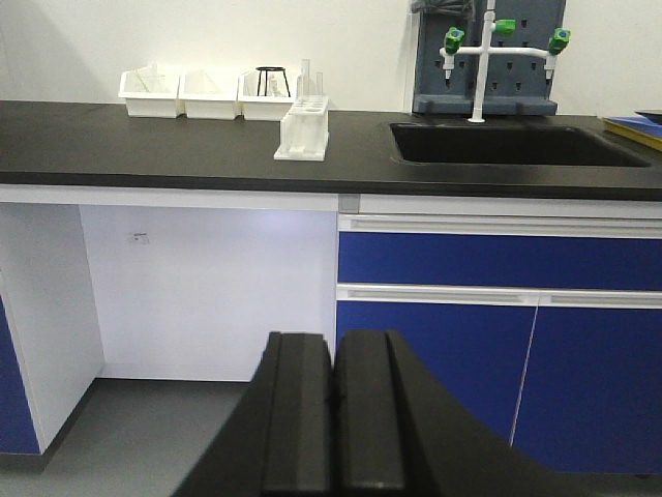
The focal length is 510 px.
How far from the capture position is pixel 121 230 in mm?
1317

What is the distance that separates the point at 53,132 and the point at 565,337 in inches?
47.38

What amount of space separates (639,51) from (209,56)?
4.121ft

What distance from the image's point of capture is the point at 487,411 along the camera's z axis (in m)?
1.072

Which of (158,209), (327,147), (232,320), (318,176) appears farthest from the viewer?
(232,320)

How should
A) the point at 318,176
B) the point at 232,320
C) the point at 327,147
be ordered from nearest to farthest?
the point at 318,176
the point at 327,147
the point at 232,320

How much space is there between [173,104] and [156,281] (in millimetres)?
474

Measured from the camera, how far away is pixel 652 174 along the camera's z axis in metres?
0.947

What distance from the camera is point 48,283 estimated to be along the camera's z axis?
1.185 meters

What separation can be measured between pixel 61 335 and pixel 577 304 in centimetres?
116.1

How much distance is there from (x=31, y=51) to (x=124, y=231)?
2.281 feet

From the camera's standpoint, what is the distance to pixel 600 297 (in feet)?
3.196

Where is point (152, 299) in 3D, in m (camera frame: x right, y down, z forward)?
(-0.478, 0.182, 1.389)

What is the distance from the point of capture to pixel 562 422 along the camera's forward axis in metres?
1.079

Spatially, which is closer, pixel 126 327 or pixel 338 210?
pixel 338 210

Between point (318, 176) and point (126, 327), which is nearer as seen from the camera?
point (318, 176)

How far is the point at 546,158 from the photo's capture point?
138.5 cm

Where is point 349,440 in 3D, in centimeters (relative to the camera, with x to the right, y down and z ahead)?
(0.3, 3.3, 8.1)

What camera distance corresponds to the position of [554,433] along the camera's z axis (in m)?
1.088

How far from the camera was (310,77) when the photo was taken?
1548 mm

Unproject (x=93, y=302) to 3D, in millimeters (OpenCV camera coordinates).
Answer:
(-638, 191, 1395)

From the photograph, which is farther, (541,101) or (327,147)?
(541,101)

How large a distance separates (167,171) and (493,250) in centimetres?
60.9
